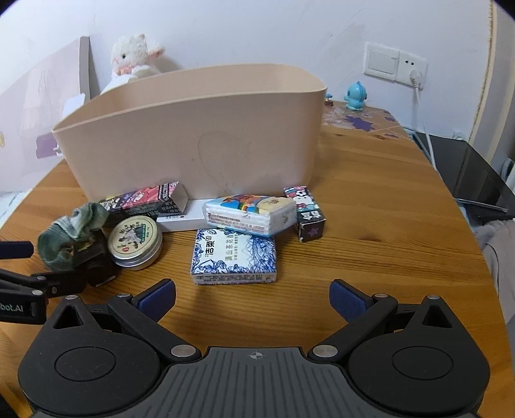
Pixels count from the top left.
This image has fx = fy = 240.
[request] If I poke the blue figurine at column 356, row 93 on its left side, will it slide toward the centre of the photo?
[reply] no
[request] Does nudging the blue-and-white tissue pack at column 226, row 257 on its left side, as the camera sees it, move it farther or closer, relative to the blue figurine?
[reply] closer
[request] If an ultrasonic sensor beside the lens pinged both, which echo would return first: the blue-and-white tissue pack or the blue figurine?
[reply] the blue-and-white tissue pack
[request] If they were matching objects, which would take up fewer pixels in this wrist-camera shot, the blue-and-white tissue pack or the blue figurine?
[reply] the blue figurine
